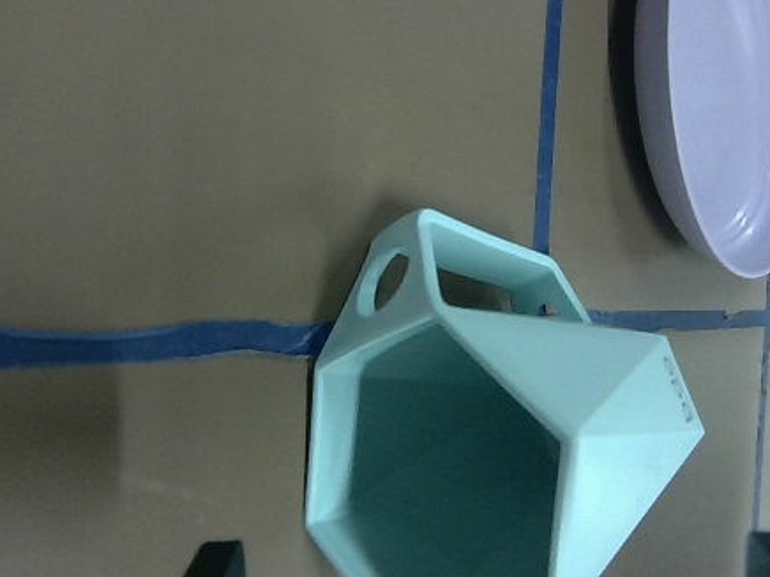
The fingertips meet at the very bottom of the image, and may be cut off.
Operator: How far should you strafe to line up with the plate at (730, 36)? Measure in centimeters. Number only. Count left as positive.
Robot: -13.7
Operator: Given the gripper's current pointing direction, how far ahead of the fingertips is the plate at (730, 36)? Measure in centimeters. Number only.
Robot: 26.7
